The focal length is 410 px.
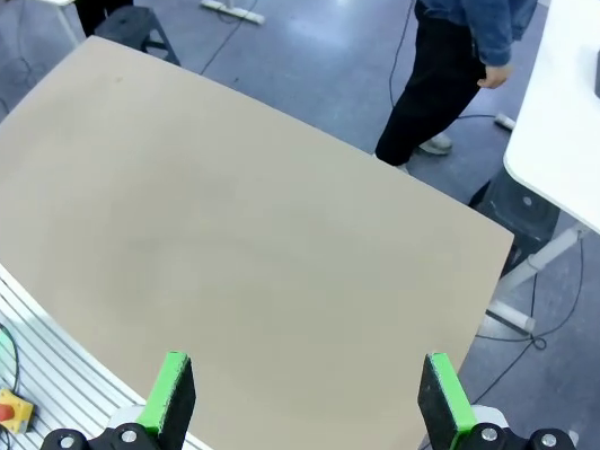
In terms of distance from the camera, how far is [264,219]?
72.6 centimetres

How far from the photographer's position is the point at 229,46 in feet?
7.226

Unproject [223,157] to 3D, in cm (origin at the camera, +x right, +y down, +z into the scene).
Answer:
(-14.9, -13.3, 78.5)

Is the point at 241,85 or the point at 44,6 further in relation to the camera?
the point at 44,6

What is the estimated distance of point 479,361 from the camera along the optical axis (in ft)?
4.735

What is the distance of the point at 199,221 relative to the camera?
72.5 centimetres

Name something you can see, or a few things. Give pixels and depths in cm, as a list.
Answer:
- red button (3, 411): 60.0 cm

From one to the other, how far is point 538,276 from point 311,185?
134.6 centimetres

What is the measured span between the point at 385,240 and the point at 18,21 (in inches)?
139.50

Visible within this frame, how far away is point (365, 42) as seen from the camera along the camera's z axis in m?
2.210

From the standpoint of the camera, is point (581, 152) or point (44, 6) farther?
point (44, 6)

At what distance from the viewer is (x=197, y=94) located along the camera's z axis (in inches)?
33.87

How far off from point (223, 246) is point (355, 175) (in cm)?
27.8

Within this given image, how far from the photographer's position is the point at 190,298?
665 mm

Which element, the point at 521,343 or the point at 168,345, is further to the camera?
the point at 521,343

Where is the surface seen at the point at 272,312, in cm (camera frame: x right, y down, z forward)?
(-4.5, 14.3, 65.4)

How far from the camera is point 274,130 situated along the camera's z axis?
2.666ft

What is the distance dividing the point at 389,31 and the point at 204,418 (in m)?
2.351
